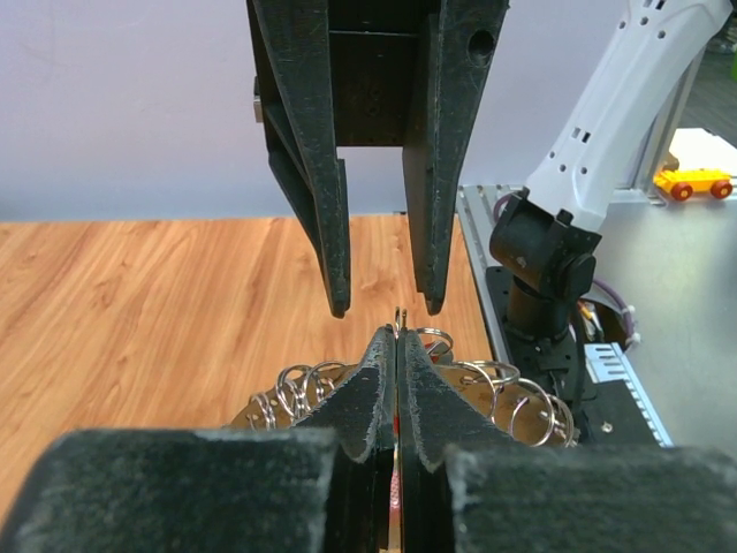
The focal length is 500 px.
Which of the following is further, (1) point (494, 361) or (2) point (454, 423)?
(1) point (494, 361)

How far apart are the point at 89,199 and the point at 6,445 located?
1.448ft

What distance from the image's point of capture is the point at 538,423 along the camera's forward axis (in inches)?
15.91

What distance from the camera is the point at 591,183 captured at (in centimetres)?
39.0

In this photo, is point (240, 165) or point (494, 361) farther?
point (240, 165)

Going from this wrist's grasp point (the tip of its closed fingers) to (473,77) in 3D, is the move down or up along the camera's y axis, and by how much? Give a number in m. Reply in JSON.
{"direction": "up", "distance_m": 0.077}

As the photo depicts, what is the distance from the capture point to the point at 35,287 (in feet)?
1.995

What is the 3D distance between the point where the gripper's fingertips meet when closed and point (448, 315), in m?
0.404

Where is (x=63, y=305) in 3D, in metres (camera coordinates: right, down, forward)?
(-0.342, 0.033, 0.581)

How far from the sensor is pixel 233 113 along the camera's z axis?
0.699 metres

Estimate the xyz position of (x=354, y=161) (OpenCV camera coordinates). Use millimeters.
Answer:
(-20, -168, 734)

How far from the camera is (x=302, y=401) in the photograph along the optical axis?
441 millimetres

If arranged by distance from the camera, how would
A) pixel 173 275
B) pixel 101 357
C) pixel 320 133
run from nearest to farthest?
pixel 320 133, pixel 101 357, pixel 173 275

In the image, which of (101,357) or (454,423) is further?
(101,357)

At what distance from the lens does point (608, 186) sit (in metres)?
0.397

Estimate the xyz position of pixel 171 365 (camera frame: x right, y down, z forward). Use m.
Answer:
(-0.194, 0.088, 0.503)

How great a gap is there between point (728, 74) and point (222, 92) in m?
4.382

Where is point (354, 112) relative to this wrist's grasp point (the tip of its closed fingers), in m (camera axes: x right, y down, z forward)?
(-0.014, -0.080, 0.036)

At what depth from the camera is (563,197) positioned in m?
0.402

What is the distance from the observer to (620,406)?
0.434 m

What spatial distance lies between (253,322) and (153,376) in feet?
0.363

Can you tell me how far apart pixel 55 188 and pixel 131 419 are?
0.476m

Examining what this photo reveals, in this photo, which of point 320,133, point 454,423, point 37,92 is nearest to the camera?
point 454,423

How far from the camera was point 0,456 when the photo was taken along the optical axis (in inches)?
16.98

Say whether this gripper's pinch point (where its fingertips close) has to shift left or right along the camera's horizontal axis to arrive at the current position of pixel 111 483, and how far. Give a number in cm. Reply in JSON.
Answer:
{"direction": "left", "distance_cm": 2.5}

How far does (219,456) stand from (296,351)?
485 mm

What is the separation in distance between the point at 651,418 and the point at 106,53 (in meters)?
0.746
